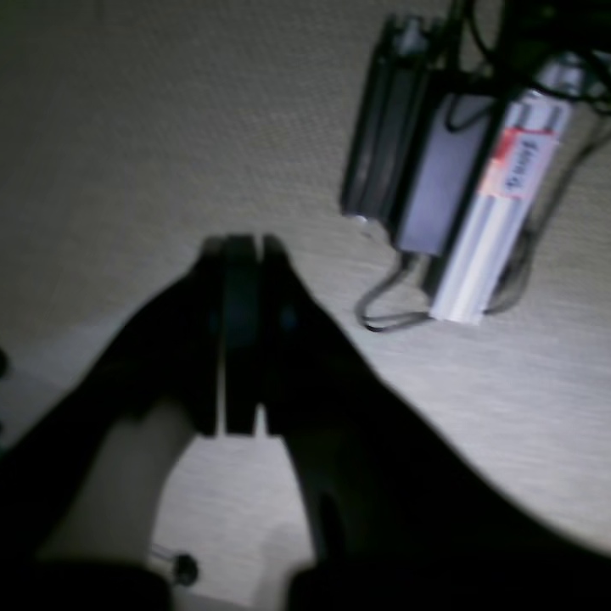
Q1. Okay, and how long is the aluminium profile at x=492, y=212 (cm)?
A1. around 30.1 centimetres

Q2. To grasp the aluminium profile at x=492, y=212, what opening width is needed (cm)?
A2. around 7.7 centimetres

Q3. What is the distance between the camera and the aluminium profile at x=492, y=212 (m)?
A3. around 0.576 metres

